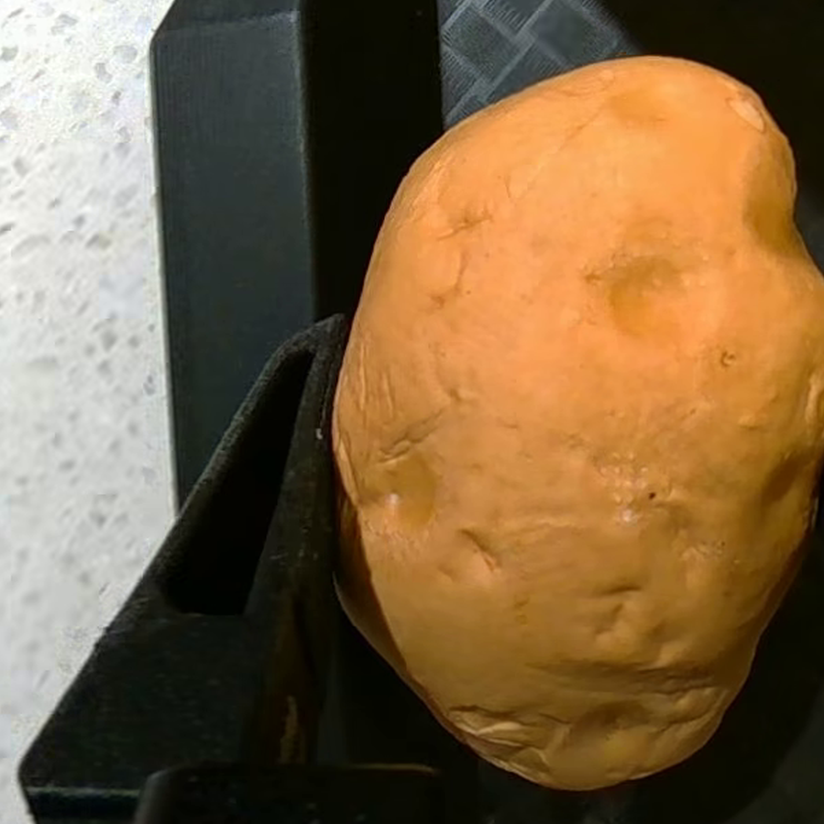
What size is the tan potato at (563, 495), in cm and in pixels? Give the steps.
Real span ≈ 7.6 cm
Edges: (500, 766), (666, 60)
Span in the image = √((666 − 500)² + (766 − 60)²) = 725 px
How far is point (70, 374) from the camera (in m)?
0.171
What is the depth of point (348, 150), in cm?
14.0
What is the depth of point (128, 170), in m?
0.170
